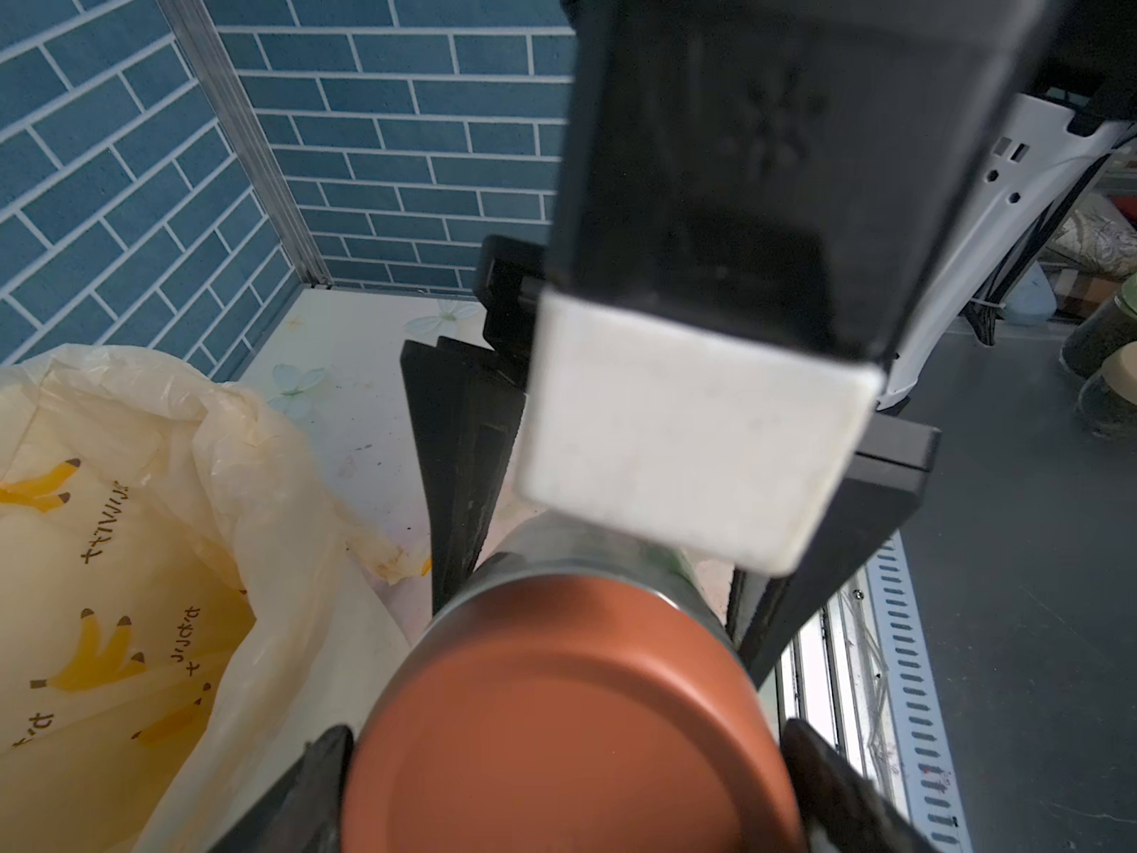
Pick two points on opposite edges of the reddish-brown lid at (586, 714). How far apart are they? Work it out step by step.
True size ≈ 6.0 cm
Endpoints: (372, 714), (761, 714)
Apparent size = 761 - 372 = 389 px
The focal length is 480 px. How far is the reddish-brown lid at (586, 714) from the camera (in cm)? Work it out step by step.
Depth = focal length * true size / apparent size = 480 * 6.0 / 389 = 7.4 cm
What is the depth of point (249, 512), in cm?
18.3
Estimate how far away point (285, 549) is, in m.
0.18
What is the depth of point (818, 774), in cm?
7.5
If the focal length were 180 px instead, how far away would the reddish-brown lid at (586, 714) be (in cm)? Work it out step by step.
Depth = focal length * true size / apparent size = 180 * 6.0 / 389 = 2.8 cm
